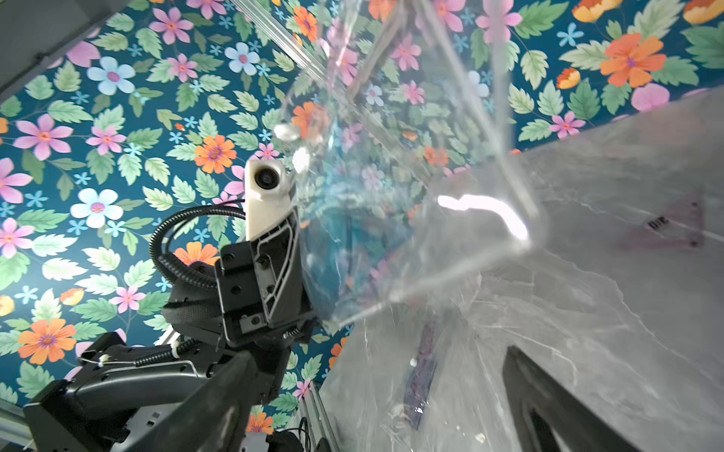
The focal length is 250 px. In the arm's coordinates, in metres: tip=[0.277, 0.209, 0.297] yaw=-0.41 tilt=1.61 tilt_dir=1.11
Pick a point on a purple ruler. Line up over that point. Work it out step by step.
Purple ruler: pixel (423, 376)
Spot straight below the gripper: below the picture
Offset right in the picture ≈ -0.188 m
Offset up in the picture ≈ 0.244 m
Picture right, in the arm's axes = (cos(yaw), sin(yaw)) = (cos(-0.41), sin(-0.41)) = (0.917, -0.399)
Picture up, in the arm's axes = (-sin(yaw), cos(yaw)) = (0.399, 0.917)
Move = offset right × picture right + offset up × picture up = -0.188 × (0.917, -0.399) + 0.244 × (0.399, 0.917) = (-0.075, 0.299) m
Target = tip + move = (0.277, 0.209) + (-0.075, 0.299) = (0.202, 0.508) m
Distance to move = √((-0.075)² + 0.299²) = 0.308 m
Already lined up (within 0.02 m)? 0.308 ≥ 0.02, so no
